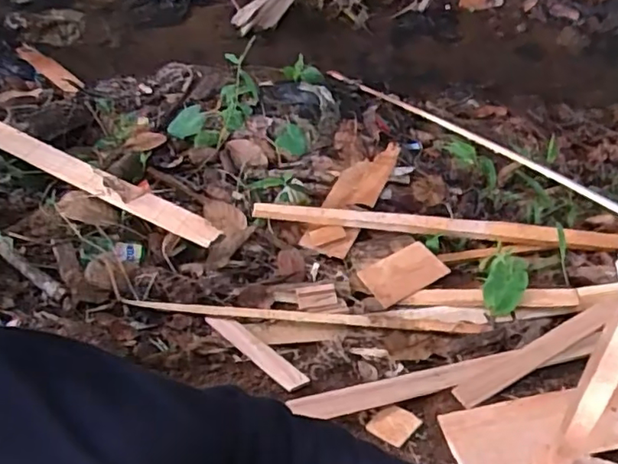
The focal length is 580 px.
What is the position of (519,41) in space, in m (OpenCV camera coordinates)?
(0.741, -0.668, 1.993)

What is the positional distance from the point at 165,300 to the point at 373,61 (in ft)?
3.899

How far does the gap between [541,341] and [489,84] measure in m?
1.156

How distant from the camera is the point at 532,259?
1192 millimetres

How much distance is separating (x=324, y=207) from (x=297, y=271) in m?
0.160

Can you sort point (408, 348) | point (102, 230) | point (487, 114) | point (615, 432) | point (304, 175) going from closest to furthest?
1. point (615, 432)
2. point (408, 348)
3. point (102, 230)
4. point (304, 175)
5. point (487, 114)

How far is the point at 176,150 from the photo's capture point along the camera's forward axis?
1376 millimetres

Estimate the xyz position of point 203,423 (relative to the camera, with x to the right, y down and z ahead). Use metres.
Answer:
(-0.059, 0.107, 0.326)

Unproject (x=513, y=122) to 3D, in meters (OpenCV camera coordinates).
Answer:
(0.559, -0.300, 1.550)

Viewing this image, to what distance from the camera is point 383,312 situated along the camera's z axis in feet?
3.482

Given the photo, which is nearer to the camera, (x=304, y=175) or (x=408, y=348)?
(x=408, y=348)

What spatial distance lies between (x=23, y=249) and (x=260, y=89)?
2.273 feet

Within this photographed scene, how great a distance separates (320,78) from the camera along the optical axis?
1.538 m

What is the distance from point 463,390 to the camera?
0.853 metres

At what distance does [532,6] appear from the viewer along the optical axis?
2.108m

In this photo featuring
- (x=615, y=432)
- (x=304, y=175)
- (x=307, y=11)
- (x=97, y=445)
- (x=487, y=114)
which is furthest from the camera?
(x=307, y=11)

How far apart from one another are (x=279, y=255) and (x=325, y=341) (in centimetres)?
23.7

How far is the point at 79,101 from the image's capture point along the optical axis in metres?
1.449

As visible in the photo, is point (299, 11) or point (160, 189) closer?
point (160, 189)

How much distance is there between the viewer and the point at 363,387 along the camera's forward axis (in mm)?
855

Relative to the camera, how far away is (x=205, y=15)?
6.676 feet

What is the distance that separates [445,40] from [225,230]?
1.264 meters

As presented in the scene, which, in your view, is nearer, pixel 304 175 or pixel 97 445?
pixel 97 445
